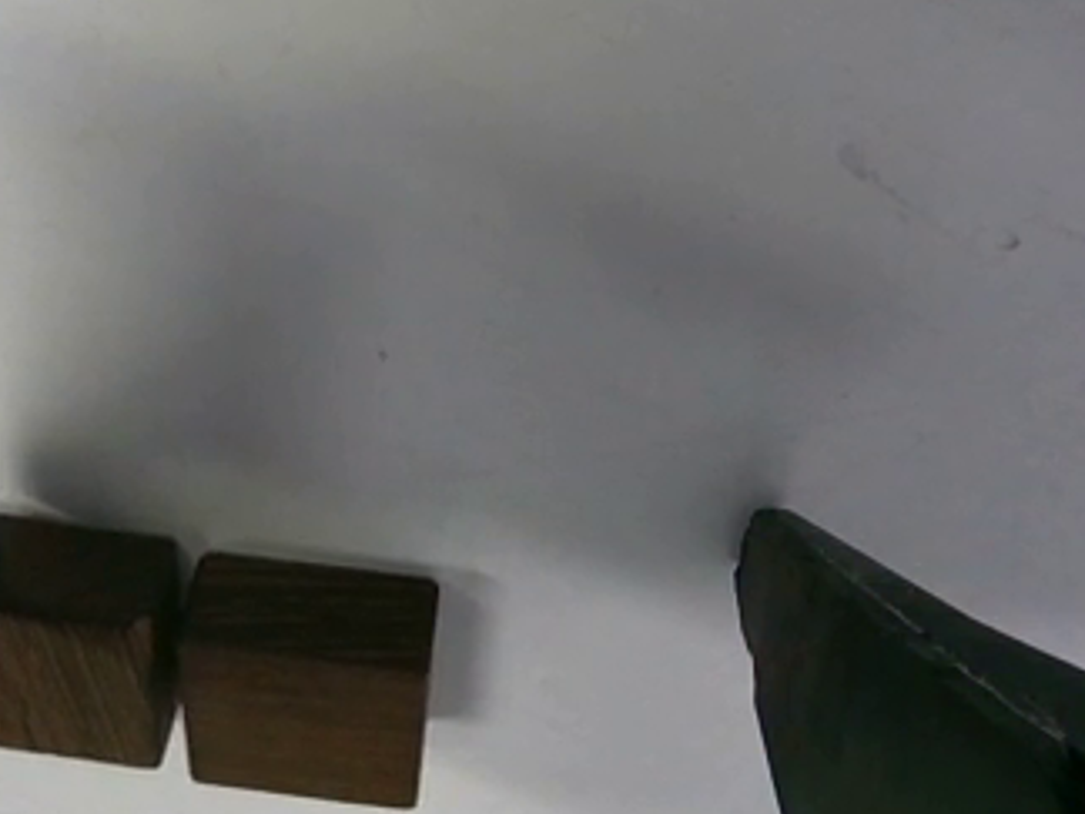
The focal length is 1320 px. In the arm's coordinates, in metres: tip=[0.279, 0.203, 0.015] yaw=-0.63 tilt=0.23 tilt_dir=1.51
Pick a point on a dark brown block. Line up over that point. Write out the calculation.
Dark brown block: at (306, 661)
Where the gripper would land: (365, 502)
Gap right in the picture: about -0.006 m
Gap up in the picture: about -0.016 m
Picture right, in the arm's axes = (cos(yaw), sin(yaw)) = (cos(-0.63), sin(-0.63)) = (0.808, -0.589)
Picture up, in the arm's axes = (-sin(yaw), cos(yaw)) = (0.589, 0.808)
Move = gap right * picture right + gap up * picture up = -0.006 * (0.808, -0.589) + (-0.016) * (0.589, 0.808) = (-0.014, -0.009) m
Goal = tip + move = (0.279, 0.203) + (-0.014, -0.009) = (0.265, 0.194) m
Length of the move = sqrt((-0.014)^2 + (-0.009)^2) = 0.017 m
Lined up before moving (within 0.02 m)? 0.017 < 0.02, so yes
